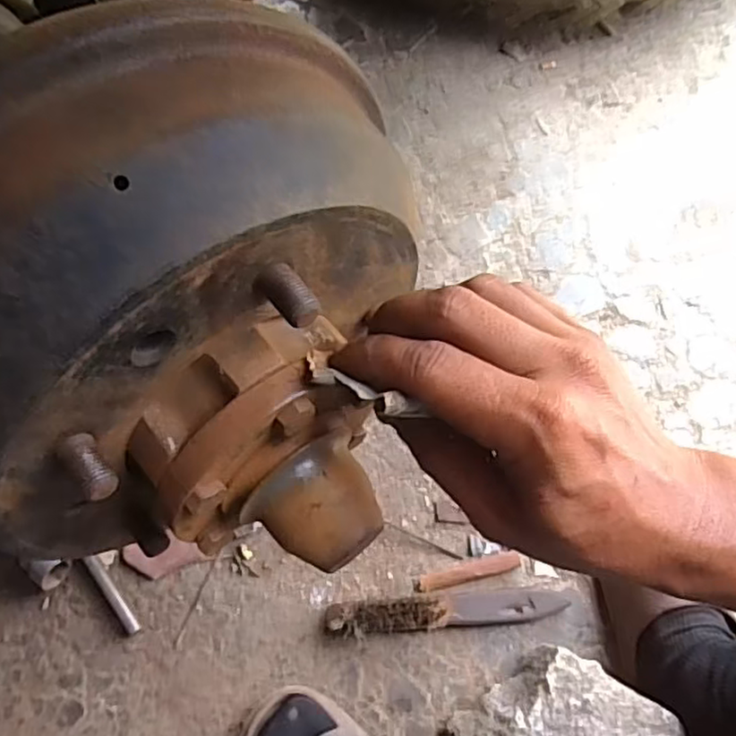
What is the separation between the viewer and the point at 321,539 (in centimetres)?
26.5

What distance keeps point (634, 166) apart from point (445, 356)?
71.5cm

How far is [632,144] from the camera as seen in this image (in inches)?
32.89

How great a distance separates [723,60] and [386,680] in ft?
2.888

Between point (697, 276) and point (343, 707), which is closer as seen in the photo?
point (343, 707)

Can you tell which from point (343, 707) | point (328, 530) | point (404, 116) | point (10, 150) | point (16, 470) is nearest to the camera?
point (10, 150)

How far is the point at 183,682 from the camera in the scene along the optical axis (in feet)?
2.067

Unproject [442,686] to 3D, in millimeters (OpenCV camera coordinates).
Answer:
(72, 306, 626)

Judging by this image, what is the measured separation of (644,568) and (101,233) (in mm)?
219

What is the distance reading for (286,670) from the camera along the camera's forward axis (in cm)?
63.1

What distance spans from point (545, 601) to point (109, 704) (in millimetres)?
431

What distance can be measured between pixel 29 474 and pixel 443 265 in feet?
2.024

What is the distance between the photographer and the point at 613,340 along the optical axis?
2.433 feet

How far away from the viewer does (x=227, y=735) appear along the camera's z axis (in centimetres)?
61.2

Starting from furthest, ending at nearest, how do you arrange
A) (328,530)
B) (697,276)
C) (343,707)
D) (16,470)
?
(697,276) > (343,707) > (328,530) > (16,470)

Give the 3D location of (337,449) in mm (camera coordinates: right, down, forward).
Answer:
(-14, 36, 288)

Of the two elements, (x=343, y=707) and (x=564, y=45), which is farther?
(x=564, y=45)

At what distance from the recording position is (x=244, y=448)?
9.97 inches

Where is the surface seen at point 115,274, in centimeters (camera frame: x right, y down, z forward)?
(-7.8, -2.9, 20.0)

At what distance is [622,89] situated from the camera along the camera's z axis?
86.7 centimetres

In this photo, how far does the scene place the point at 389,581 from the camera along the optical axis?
26.12 inches

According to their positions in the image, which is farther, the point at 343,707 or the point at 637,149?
the point at 637,149

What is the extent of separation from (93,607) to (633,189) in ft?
2.548
